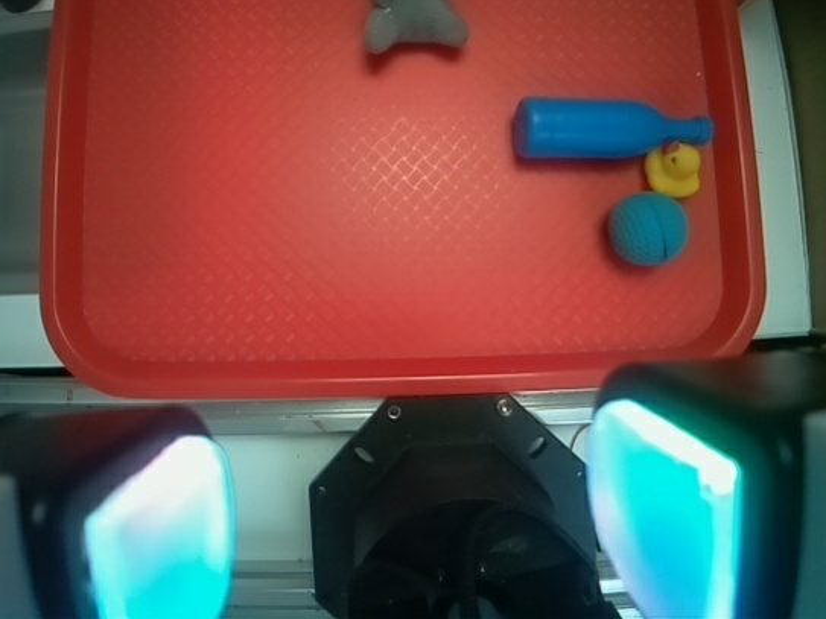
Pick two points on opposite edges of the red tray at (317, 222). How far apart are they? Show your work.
Physical size: about 41.4 cm
Opposite edges: (46, 143), (750, 143)
Apparent size = 750 - 46 = 704 px
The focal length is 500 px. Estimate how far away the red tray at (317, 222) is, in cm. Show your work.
Depth = focal length * physical size / apparent size = 500 * 41.4 / 704 = 29.4 cm
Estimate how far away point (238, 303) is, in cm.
28.9
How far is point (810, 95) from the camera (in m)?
0.301
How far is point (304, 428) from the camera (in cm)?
28.8
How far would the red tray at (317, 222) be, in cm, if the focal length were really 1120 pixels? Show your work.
Depth = focal length * physical size / apparent size = 1120 * 41.4 / 704 = 65.9 cm
